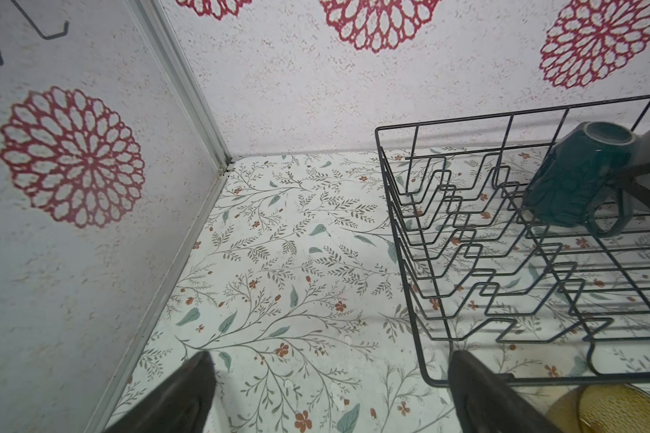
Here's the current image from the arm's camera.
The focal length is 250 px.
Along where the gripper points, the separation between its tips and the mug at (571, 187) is 9.3 inches.
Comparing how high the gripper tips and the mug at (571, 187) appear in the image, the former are lower.
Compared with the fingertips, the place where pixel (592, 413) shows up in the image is lower.
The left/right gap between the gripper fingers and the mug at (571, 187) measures 11.5 inches to the right.
